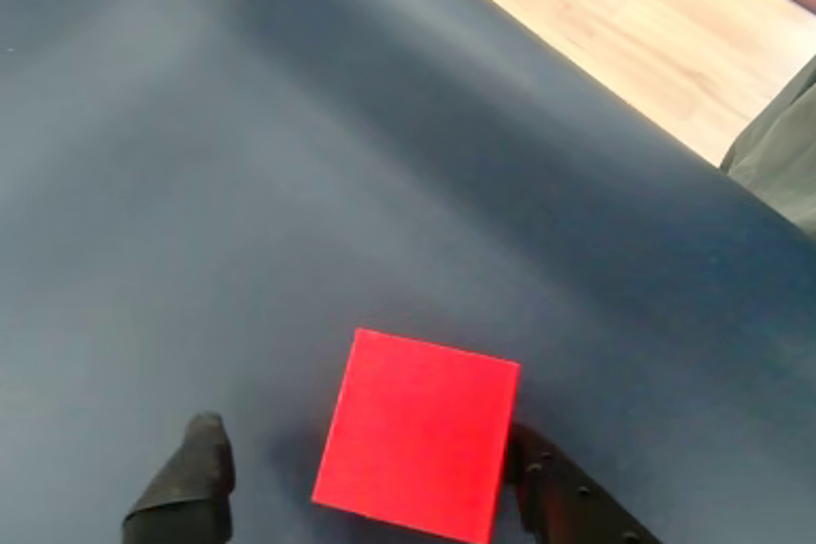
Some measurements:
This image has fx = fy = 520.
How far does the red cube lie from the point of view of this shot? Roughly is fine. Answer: 0.12 m
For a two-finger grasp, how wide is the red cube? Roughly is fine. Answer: 0.04 m
